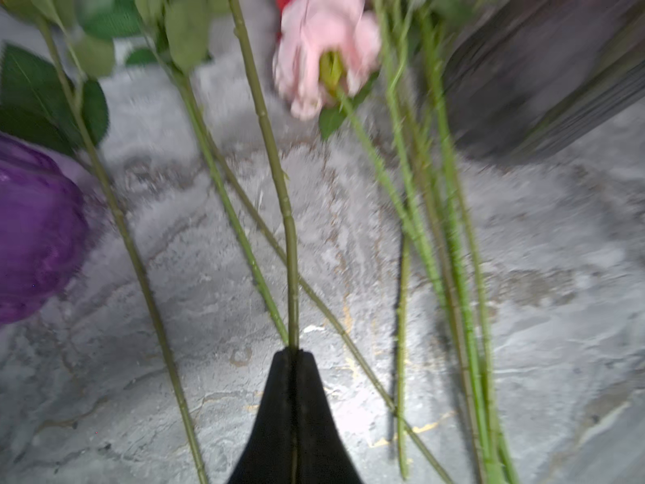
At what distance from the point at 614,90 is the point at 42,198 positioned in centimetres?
30.9

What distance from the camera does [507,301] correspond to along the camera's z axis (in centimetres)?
22.2

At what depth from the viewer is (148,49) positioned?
7.58 inches

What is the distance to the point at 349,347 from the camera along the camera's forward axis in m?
0.193

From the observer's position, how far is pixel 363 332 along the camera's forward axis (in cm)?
19.7

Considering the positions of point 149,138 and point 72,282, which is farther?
point 149,138

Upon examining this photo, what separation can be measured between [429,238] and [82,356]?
24.8 cm

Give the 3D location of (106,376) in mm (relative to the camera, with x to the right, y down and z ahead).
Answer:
(-136, 79, 161)

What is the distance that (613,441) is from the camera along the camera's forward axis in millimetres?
221

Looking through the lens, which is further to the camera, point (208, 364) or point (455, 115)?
point (455, 115)

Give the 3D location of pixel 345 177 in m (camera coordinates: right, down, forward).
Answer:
(0.016, -0.048, 0.211)

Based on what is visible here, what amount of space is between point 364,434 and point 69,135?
0.276 meters

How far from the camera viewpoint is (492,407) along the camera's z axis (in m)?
0.193

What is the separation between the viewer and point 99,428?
6.20 inches

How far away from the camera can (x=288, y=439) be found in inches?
2.69

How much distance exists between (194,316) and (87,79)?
0.180m

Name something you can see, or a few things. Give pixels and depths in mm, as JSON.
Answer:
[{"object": "pale pink bloom", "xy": [325, 55], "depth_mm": 176}]
